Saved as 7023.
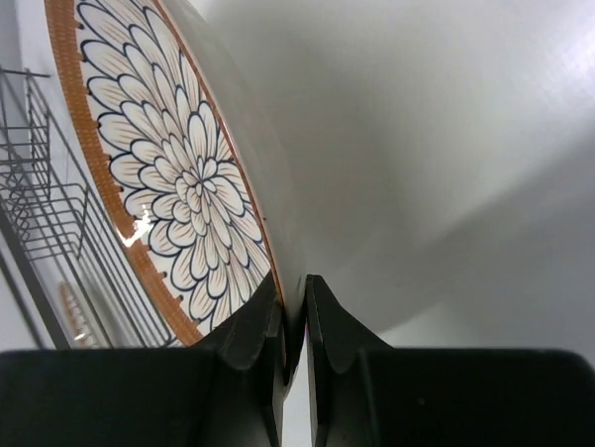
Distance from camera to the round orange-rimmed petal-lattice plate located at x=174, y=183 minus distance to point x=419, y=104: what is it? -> 64 mm
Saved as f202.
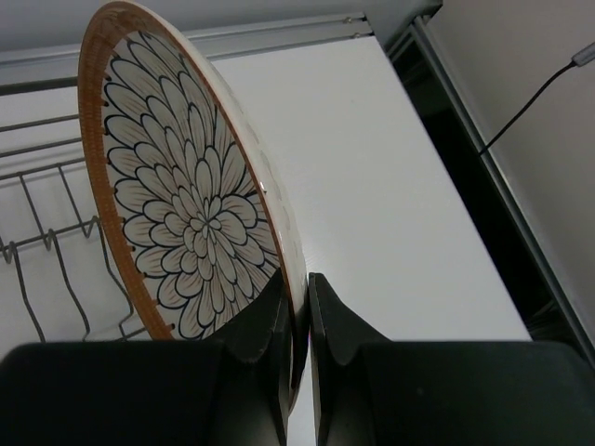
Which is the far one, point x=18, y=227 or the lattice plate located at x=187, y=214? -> point x=18, y=227
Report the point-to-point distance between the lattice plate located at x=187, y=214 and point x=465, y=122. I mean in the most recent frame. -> 673 mm
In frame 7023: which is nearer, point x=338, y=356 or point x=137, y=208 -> point x=338, y=356
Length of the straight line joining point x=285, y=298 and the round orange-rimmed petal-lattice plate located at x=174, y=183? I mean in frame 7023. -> 136 mm
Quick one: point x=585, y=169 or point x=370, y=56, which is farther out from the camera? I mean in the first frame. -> point x=370, y=56
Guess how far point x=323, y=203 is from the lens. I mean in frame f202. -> 459 mm
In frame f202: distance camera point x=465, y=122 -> 722 mm
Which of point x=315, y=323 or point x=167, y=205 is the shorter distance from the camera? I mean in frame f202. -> point x=315, y=323
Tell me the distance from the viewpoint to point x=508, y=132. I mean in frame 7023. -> 137 mm
